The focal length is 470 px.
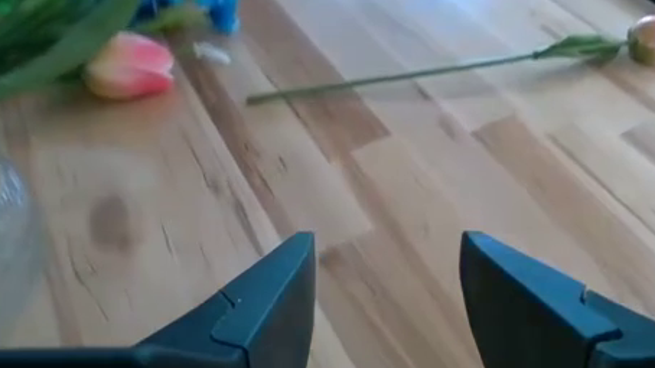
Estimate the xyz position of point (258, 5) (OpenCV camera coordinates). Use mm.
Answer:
(-50, -132, 343)

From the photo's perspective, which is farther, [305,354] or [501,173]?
[501,173]

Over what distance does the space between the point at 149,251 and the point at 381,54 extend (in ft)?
0.651

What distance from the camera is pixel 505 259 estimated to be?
88mm

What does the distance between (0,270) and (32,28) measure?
154 mm

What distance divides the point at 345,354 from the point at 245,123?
0.455ft

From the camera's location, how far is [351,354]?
0.191 m

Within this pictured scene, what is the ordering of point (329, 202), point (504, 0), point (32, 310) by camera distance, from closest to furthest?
point (32, 310), point (329, 202), point (504, 0)

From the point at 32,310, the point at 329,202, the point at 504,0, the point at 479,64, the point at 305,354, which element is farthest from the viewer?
the point at 504,0

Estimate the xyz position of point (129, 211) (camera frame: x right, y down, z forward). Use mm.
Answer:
(-93, 13, 224)

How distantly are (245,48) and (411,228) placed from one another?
0.547ft

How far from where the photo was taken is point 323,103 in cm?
28.3

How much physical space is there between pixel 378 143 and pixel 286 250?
180 millimetres

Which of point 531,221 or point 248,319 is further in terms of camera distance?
point 531,221

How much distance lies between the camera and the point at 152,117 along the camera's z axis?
0.264 m

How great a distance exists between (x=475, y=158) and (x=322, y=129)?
0.089m

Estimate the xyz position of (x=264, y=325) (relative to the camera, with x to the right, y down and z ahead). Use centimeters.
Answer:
(-0.8, 1.9, 6.5)

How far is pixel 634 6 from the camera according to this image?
39.7 cm

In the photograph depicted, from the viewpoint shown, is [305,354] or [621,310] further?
[305,354]

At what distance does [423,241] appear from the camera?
22.7cm

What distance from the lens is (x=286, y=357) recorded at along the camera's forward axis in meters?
0.077

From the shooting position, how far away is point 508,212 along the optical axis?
242 millimetres

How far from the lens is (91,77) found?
0.823ft
